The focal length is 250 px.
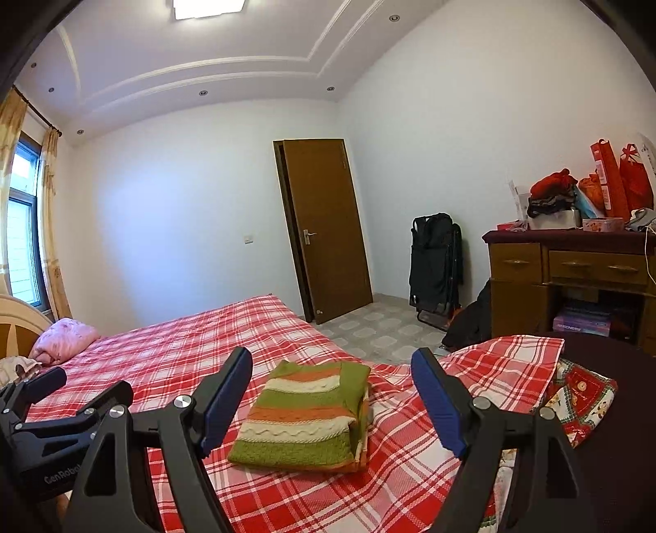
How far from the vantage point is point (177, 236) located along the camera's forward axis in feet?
6.624

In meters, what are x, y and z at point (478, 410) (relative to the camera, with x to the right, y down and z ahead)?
(0.057, 0.050, 0.075)

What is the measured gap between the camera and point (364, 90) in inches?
82.44

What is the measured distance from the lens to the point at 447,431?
7.9 centimetres

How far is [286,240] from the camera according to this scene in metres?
2.507

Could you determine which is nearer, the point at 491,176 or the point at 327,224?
the point at 491,176

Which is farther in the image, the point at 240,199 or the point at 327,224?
the point at 327,224

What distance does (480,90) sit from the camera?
3.491 ft

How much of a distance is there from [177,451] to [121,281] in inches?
100.18

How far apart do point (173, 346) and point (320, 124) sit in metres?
2.750

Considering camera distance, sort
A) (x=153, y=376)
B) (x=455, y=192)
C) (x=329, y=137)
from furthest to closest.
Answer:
(x=329, y=137), (x=455, y=192), (x=153, y=376)

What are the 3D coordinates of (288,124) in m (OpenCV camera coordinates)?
(-0.455, -1.751, 2.395)

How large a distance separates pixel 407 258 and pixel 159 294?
7.817 ft

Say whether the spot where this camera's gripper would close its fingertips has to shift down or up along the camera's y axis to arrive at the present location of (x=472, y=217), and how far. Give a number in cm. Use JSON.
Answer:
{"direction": "up", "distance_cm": 48.1}

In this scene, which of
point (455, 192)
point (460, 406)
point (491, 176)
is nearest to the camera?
point (460, 406)

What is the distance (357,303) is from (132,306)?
2.394 meters

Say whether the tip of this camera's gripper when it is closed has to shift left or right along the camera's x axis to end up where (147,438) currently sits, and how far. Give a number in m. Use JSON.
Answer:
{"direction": "left", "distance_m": 0.071}

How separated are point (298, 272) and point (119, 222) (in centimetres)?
192.4

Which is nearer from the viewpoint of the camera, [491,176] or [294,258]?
[491,176]

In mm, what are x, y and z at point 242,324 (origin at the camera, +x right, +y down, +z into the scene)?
(-366, 180, 1004)

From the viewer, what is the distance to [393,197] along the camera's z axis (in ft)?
7.413

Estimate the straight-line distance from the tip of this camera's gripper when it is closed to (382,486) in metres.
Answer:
0.249

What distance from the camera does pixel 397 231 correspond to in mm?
2360

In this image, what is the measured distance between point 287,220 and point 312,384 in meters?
2.227

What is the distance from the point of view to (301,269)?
254.8 cm

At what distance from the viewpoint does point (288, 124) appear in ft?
7.845

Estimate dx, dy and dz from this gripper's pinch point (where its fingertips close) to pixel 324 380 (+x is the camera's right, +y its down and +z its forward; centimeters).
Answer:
(-1.2, 15.1, 32.0)
